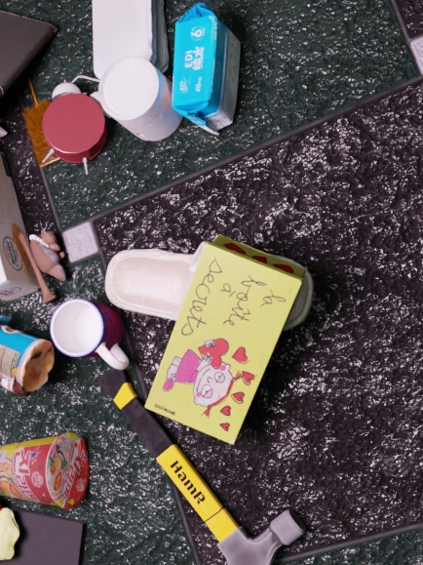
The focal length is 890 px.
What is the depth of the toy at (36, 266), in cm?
121.8
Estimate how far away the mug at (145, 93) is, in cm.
114.0
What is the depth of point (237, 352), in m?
1.024
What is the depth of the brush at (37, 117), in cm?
124.4
